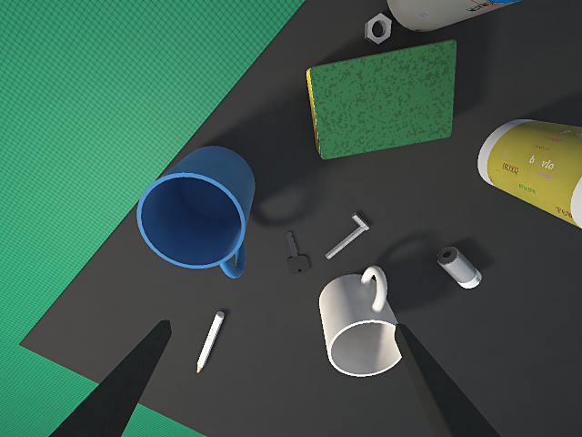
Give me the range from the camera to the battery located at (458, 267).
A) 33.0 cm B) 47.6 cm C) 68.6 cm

A

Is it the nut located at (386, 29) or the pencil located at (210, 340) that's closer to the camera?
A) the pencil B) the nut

B

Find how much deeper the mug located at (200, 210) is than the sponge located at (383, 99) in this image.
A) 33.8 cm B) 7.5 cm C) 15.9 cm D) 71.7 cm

B

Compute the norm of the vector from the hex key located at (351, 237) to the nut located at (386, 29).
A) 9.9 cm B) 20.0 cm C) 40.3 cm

B

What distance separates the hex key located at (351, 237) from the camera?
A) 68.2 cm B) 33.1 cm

B

